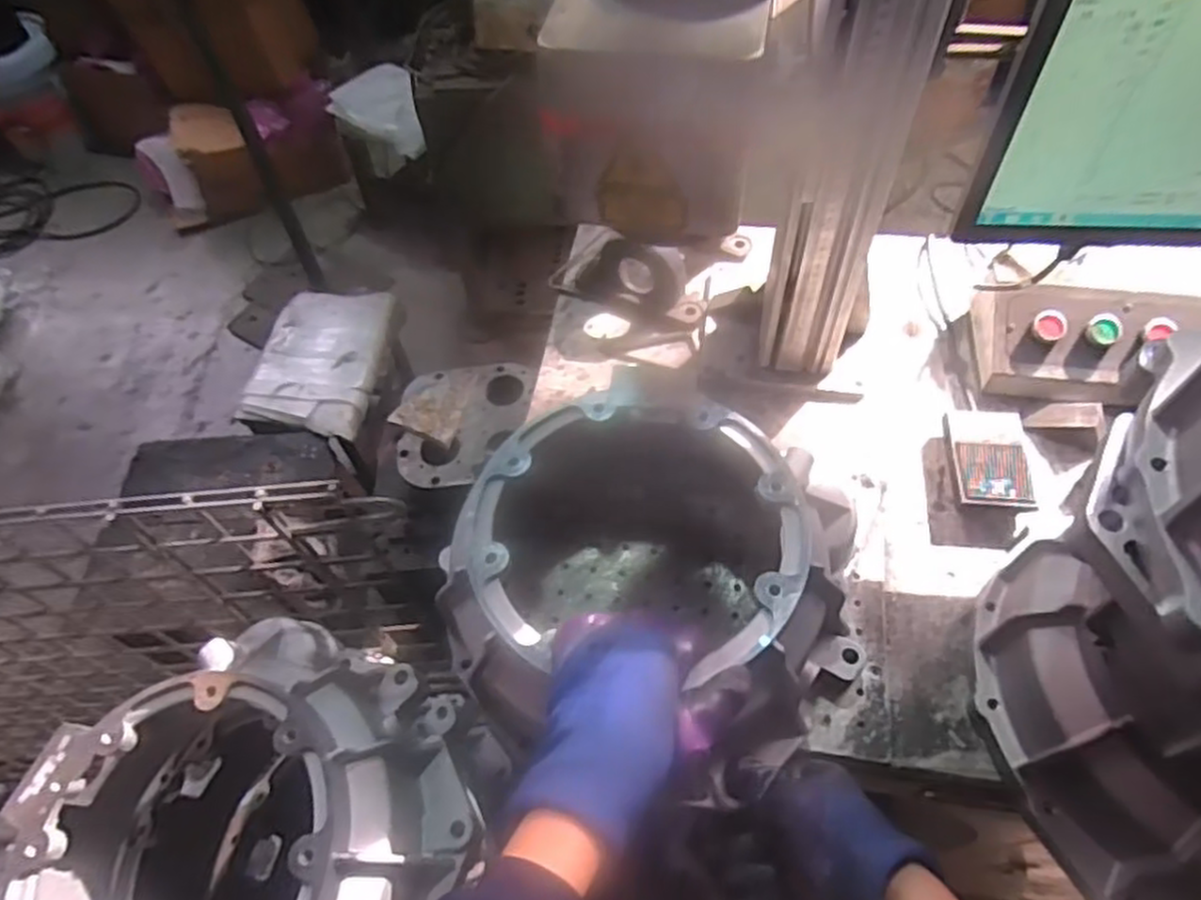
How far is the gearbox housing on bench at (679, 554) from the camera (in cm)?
58.8
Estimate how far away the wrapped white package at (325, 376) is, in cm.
146.8
